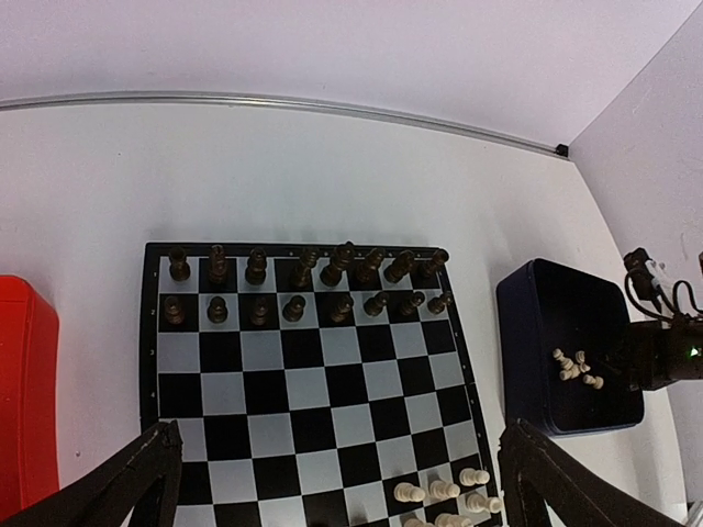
Query: fingers to the board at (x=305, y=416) how far
A. 1018 millimeters
B. 571 millimeters
C. 179 millimeters
D. 320 millimeters
Result: C. 179 millimeters
